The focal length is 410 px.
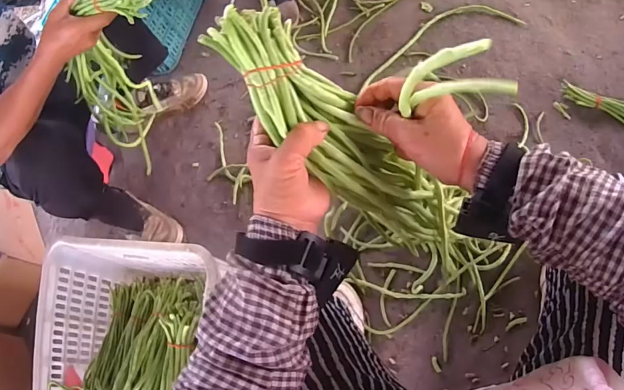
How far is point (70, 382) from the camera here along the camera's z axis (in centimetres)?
64.9

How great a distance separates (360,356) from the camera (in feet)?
1.322

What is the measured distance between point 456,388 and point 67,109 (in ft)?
3.426

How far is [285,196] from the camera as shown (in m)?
0.326

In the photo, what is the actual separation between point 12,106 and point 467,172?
25.26 inches

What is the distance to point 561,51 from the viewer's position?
0.760m

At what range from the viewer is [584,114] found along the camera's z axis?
703mm

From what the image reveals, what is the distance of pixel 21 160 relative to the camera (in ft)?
1.880

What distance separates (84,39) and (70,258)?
0.424m

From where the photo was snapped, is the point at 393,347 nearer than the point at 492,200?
No

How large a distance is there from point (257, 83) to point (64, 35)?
0.388 meters

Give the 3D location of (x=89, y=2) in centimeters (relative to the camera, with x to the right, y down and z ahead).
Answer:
(-32.5, -26.1, 47.5)

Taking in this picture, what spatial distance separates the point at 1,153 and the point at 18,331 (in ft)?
2.636

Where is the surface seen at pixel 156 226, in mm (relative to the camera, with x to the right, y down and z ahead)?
(-362, 81, 912)

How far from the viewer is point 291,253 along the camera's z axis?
32.6cm

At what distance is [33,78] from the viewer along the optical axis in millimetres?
502

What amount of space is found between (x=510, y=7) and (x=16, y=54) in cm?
115.2

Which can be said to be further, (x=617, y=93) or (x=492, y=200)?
(x=617, y=93)

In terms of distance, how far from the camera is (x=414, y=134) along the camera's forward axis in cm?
32.1

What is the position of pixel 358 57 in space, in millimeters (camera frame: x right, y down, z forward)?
(110, -327, 938)
